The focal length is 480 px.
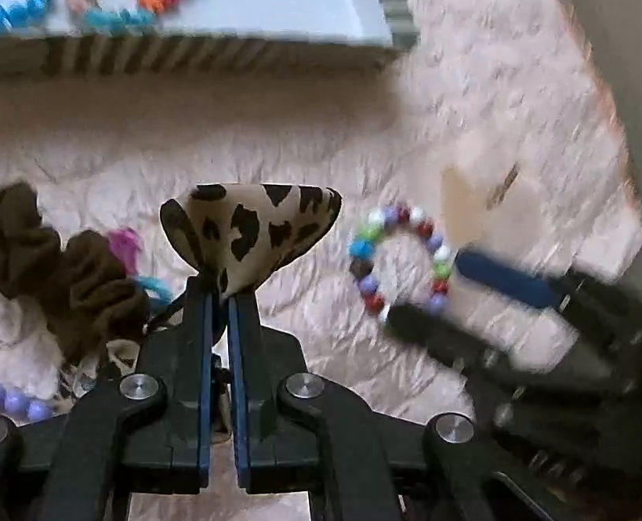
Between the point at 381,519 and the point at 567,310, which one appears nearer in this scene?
the point at 381,519

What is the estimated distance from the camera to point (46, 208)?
0.156 m

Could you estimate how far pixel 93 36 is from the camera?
137 millimetres

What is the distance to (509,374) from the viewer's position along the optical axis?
161 millimetres

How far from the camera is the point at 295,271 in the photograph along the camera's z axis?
0.697 ft

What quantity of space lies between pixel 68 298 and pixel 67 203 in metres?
0.046

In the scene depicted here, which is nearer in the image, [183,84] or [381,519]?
[381,519]

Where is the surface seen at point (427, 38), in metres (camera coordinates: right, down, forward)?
(0.077, -0.143, 0.294)

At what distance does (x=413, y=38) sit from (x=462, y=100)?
89 mm

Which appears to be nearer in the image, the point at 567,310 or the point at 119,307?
the point at 119,307

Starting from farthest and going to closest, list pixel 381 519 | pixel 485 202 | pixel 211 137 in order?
pixel 485 202 > pixel 211 137 > pixel 381 519

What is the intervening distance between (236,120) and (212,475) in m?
0.154

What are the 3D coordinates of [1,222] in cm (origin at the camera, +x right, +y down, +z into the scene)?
(-9.4, -0.9, 12.0)

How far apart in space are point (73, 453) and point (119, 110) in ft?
0.501

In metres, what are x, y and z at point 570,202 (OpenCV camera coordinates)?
(0.213, -0.039, 0.370)

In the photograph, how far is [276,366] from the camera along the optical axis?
90mm

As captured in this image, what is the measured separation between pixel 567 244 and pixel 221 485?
0.312 meters

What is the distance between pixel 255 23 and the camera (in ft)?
0.706

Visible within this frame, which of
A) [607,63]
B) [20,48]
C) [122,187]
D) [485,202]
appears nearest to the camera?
[20,48]

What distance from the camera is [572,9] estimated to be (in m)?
0.472

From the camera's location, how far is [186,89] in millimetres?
192

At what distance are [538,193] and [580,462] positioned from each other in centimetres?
25.1

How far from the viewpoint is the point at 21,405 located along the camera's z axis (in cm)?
14.1
